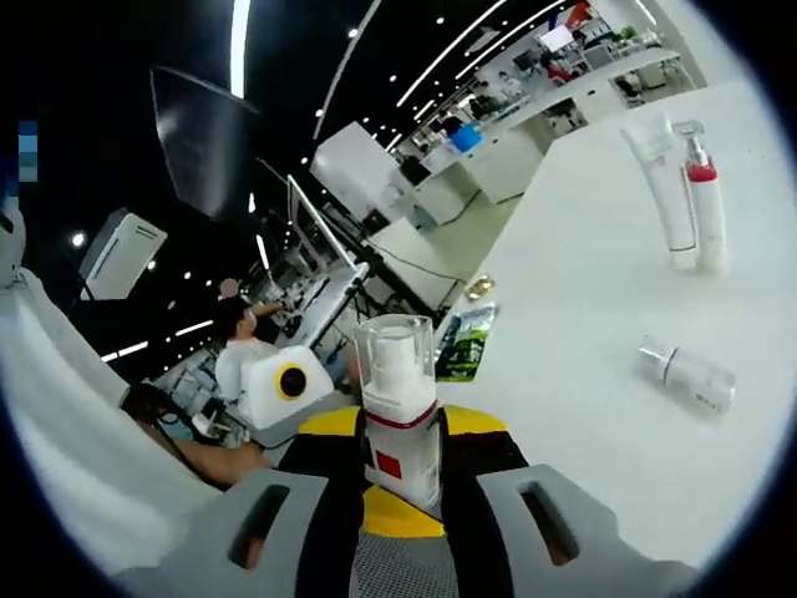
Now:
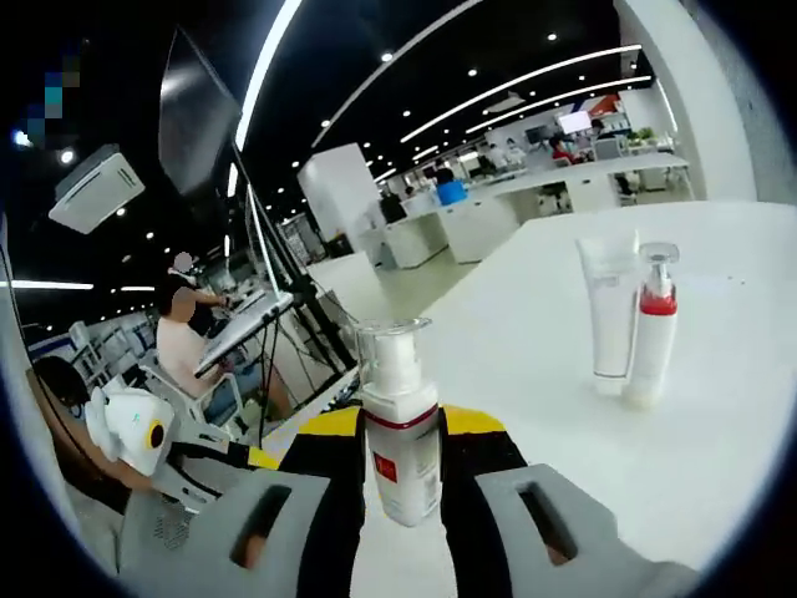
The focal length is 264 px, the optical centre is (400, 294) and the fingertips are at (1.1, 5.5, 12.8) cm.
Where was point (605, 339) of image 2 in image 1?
[670, 214]
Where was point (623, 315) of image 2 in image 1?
[677, 189]
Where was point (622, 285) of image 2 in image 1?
[668, 163]
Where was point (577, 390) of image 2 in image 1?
[657, 270]
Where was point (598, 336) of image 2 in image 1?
[663, 213]
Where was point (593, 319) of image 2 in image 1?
[655, 198]
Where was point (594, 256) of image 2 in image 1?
[642, 140]
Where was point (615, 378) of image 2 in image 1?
[687, 249]
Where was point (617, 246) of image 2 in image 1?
[655, 129]
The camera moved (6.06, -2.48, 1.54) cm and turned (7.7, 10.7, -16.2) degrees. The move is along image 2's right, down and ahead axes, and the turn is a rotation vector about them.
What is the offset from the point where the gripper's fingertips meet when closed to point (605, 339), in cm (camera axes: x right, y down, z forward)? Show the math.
Same point in image 1: (670, 214)
Lens distortion: too large to triangulate
Estimated depth ≈ 18.6 cm
Right of the camera ≈ 18.9 cm
Down from the camera ≈ 4.2 cm
Offset = (right, down, depth) − fingertips = (18.9, 4.2, 18.6) − (1.1, 5.5, 12.8) = (17.8, -1.3, 5.8) cm
Would the fingertips close on that exact spot? no
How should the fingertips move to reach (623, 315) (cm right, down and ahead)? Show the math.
Same point in image 1: (677, 189)
Lens distortion: too large to triangulate
Estimated depth ≈ 16.4 cm
Right of the camera ≈ 18.9 cm
Down from the camera ≈ 1.9 cm
Offset = (right, down, depth) − fingertips = (18.9, 1.9, 16.4) − (1.1, 5.5, 12.8) = (17.8, -3.6, 3.6) cm
Would the fingertips close on that exact spot? no
